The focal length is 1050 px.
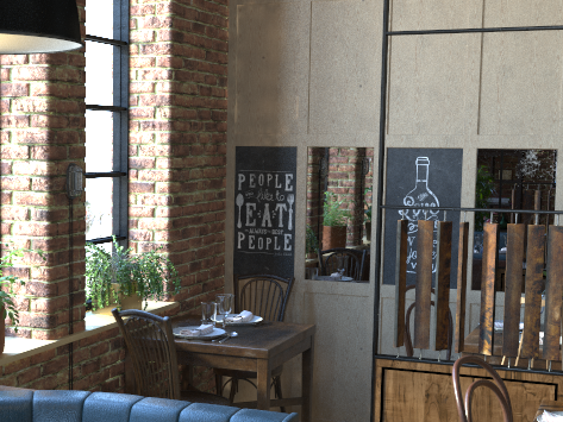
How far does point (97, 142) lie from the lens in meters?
5.31

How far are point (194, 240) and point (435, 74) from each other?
158cm

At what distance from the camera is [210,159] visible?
19.6ft

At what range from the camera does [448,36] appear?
579 centimetres

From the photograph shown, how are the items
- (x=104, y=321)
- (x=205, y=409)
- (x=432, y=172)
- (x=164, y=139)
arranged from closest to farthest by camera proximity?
1. (x=205, y=409)
2. (x=104, y=321)
3. (x=164, y=139)
4. (x=432, y=172)

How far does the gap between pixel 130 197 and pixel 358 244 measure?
52.9 inches

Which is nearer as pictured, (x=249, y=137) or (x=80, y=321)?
(x=80, y=321)

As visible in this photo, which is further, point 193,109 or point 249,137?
point 249,137

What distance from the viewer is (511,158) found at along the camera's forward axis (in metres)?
5.72

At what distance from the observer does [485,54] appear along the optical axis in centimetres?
573

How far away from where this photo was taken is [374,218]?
596cm

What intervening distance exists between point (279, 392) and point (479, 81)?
2.02 meters

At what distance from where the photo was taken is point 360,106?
235 inches

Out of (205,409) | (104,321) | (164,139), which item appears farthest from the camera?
(164,139)

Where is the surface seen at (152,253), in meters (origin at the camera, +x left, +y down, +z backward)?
(0.69, 0.23, -5.55)

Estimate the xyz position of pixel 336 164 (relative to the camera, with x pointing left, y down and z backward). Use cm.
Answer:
(-30, -26, -602)

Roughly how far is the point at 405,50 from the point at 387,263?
1.17m

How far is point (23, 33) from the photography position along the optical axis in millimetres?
1924

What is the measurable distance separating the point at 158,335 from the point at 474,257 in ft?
6.00

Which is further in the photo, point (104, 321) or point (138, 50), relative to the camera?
point (138, 50)

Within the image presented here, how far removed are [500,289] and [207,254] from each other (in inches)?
63.8

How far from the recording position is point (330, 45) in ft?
19.7

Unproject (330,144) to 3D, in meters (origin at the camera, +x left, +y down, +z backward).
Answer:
(-0.27, -0.37, -6.02)
